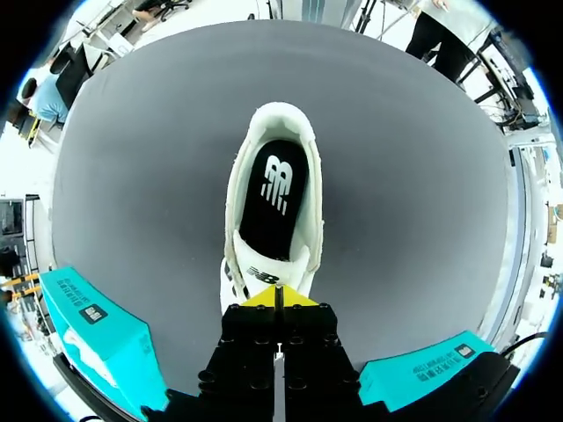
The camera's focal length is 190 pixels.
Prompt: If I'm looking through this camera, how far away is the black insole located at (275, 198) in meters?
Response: ~0.194 meters.

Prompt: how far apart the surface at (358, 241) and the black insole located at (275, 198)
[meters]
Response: ~0.128 meters.

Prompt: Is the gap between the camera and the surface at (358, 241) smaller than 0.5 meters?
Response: Yes.

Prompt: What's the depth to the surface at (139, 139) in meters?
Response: ~0.239 meters.

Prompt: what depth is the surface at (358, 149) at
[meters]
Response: ~0.232 meters.

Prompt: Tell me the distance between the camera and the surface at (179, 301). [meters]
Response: ~0.239 meters.

